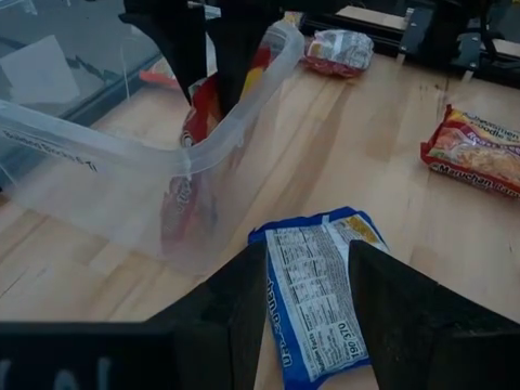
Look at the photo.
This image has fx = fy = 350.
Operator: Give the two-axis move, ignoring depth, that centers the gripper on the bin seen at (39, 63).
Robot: Left by 0.239 m; up by 0.063 m.
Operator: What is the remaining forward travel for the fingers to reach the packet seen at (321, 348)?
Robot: Approx. 0.095 m.
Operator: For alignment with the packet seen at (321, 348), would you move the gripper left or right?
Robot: Right.
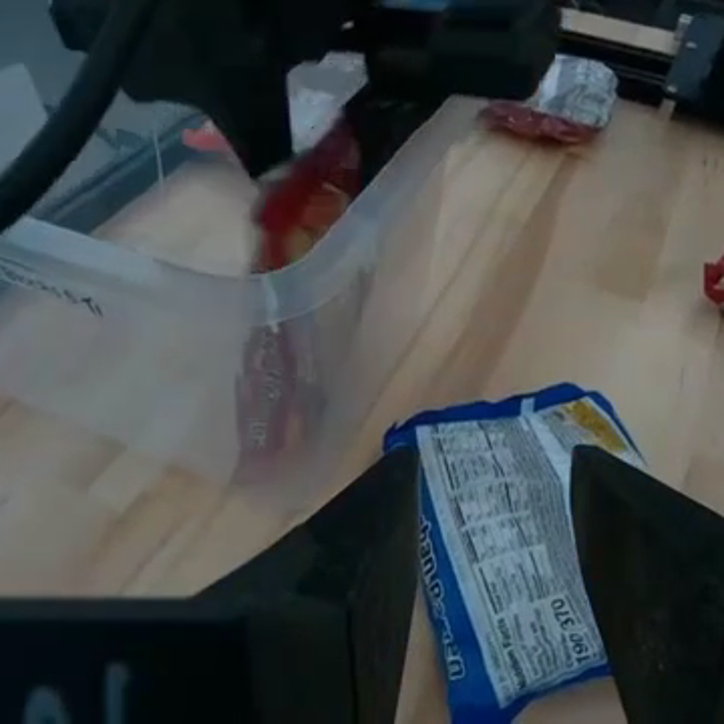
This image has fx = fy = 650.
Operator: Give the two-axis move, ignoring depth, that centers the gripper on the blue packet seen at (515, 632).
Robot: Right by 0.015 m; down by 0.121 m.
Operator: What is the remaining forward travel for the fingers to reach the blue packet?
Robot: Approx. 0.098 m.
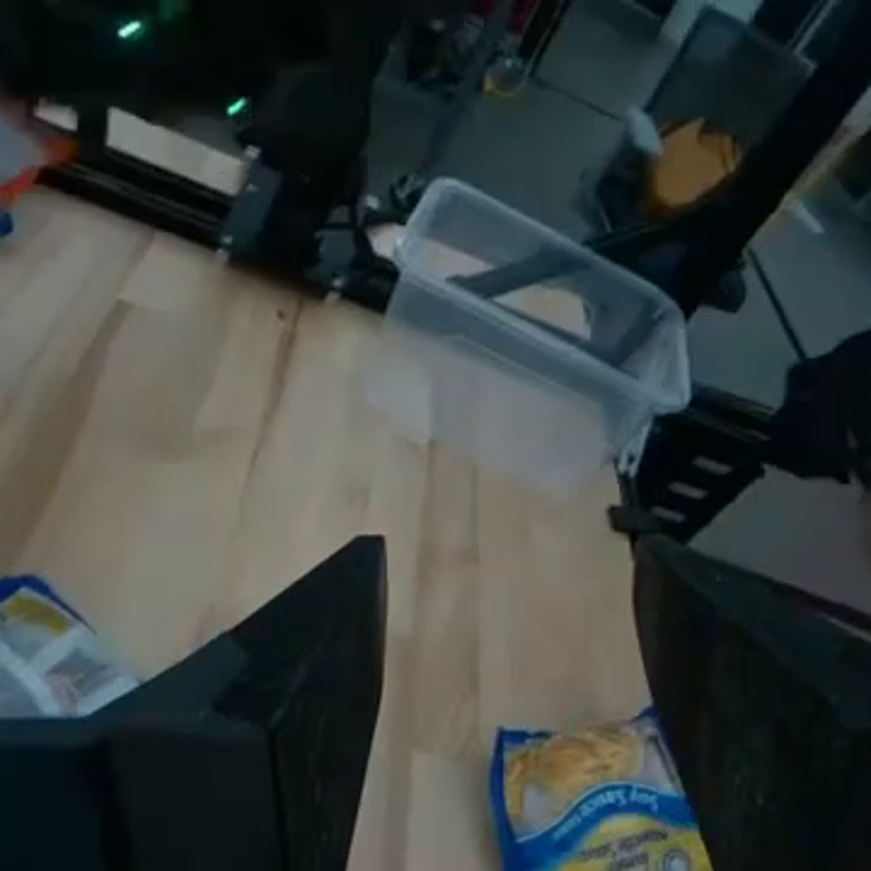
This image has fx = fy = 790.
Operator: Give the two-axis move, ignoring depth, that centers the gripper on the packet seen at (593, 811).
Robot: Right by 0.074 m; down by 0.310 m.
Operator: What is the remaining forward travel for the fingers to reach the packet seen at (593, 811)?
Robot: Approx. 0.267 m.
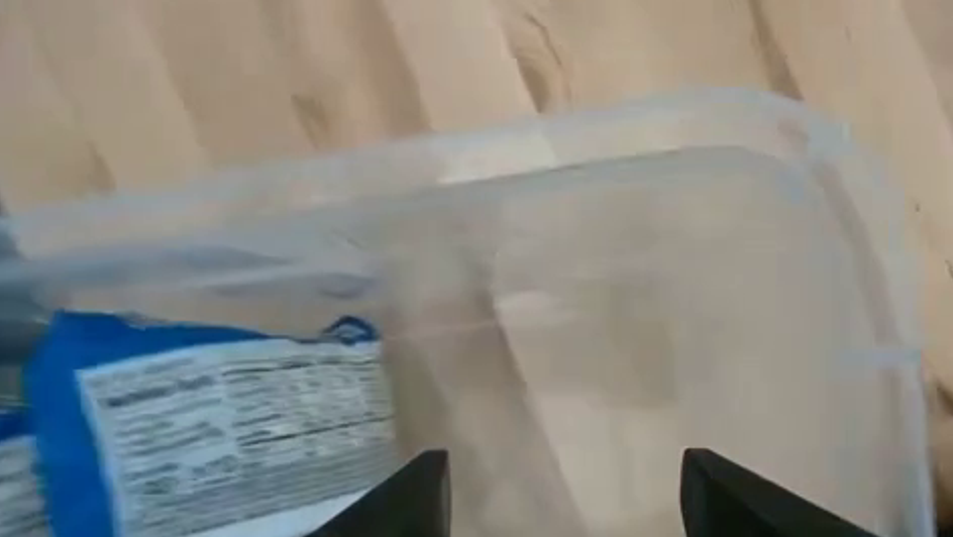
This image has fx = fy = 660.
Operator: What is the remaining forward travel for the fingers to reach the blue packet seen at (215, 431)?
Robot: Approx. 0.063 m.
